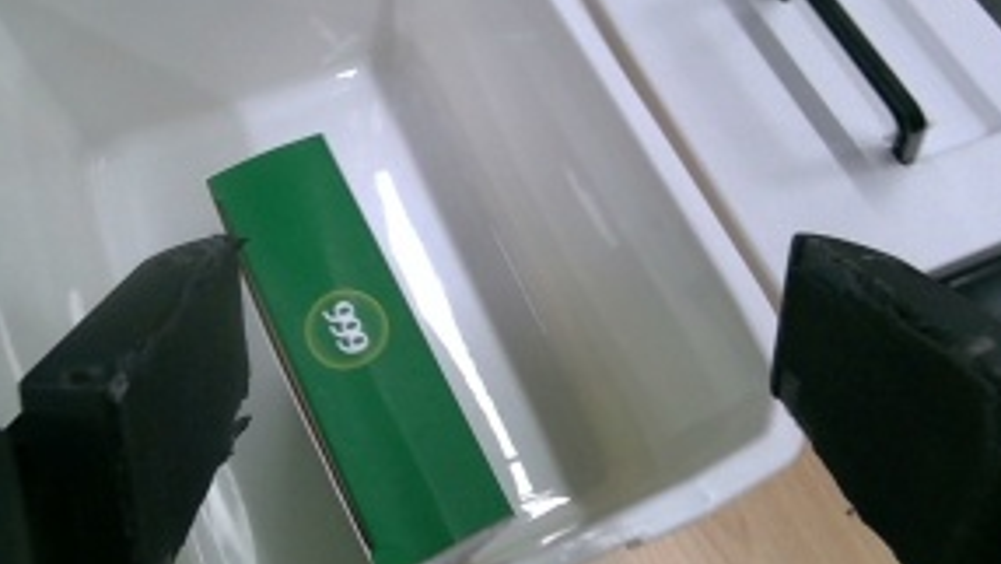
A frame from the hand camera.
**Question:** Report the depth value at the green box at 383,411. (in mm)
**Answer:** Roughly 145 millimeters.

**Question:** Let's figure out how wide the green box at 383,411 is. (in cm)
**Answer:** Roughly 2.7 centimeters.

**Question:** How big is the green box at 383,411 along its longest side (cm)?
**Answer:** Roughly 9.3 centimeters.

